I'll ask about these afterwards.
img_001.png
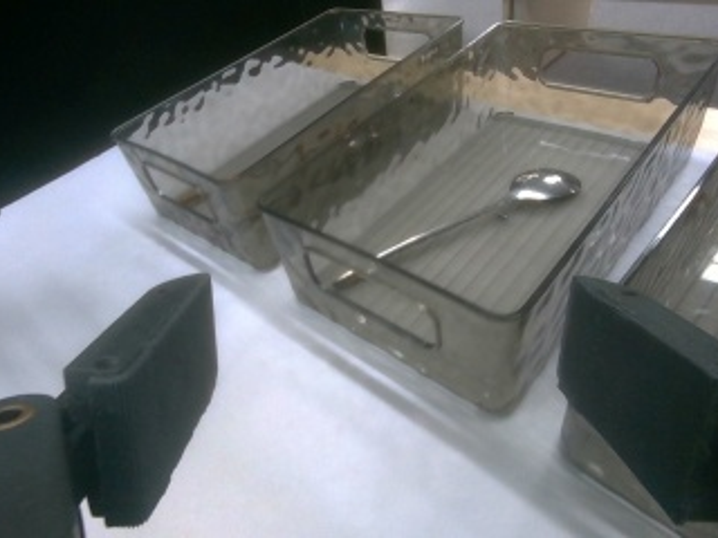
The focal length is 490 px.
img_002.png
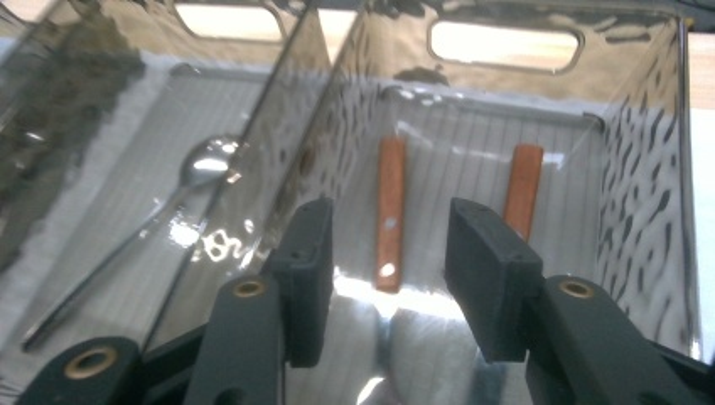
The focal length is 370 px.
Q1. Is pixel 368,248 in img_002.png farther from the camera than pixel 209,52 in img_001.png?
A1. No.

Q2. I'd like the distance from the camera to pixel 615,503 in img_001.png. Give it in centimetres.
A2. About 20 centimetres.

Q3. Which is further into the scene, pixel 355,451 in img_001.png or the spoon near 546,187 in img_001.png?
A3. The spoon near 546,187 in img_001.png.

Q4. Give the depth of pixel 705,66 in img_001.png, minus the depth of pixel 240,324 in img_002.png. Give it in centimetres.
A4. 25 centimetres.

